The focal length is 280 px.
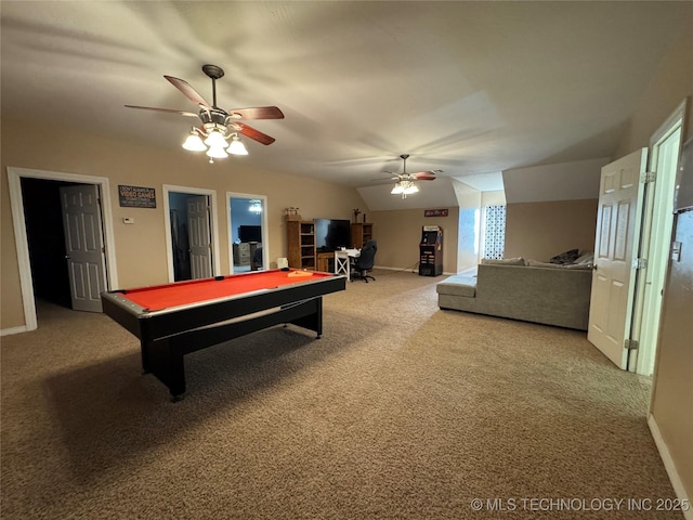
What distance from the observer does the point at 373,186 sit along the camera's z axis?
7906 millimetres

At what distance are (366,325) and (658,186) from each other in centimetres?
300

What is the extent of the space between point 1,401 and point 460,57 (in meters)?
4.26

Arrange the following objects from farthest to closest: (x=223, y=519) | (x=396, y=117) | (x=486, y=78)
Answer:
(x=396, y=117) → (x=486, y=78) → (x=223, y=519)

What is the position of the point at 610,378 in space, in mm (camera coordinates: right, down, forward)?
(2241, 1008, 2373)

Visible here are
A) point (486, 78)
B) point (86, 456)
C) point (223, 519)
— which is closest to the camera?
point (223, 519)

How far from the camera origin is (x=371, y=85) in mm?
2496

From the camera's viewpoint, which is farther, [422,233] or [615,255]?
[422,233]

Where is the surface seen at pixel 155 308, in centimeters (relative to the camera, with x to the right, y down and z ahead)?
(-136, 34, 198)

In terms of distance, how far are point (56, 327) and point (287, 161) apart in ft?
13.5

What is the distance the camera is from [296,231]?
639cm

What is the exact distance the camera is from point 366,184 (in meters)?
7.75

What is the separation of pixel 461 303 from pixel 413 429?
2.73 metres

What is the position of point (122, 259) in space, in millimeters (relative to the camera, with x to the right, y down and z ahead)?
(-3325, -8, 4152)

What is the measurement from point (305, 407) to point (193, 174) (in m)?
4.44

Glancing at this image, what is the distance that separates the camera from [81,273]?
421 centimetres

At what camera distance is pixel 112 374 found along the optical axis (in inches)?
96.7

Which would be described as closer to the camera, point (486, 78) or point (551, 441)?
point (551, 441)

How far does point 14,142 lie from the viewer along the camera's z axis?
326 cm

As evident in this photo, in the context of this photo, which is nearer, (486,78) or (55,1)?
(55,1)

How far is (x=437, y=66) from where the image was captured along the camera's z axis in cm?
222

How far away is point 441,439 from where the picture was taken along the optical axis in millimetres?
1694

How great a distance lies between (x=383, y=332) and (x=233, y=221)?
20.3 feet
